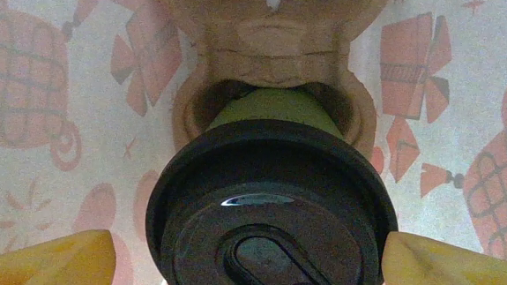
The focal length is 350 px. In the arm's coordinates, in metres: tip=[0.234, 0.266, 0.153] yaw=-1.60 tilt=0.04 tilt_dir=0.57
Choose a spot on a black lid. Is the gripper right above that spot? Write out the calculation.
Black lid: pixel (271, 217)
Where the gripper would land: (250, 248)
Error right in the picture ≈ 0.006 m
Error up in the picture ≈ 0.012 m
Picture right, in the arm's axes = (cos(yaw), sin(yaw)) = (cos(-1.60), sin(-1.60)) = (-0.029, -1.000)
Picture up, in the arm's axes = (-sin(yaw), cos(yaw)) = (1.000, -0.029)
Move = error right × picture right + error up × picture up = 0.006 × (-0.029, -1.000) + 0.012 × (1.000, -0.029) = (0.012, -0.006) m
New position = tip + move = (0.234, 0.266) + (0.012, -0.006) = (0.246, 0.260) m
Distance to move = √(0.012² + (-0.006)²) = 0.013 m
Lined up (within 0.02 m)? 0.013 < 0.02, so yes
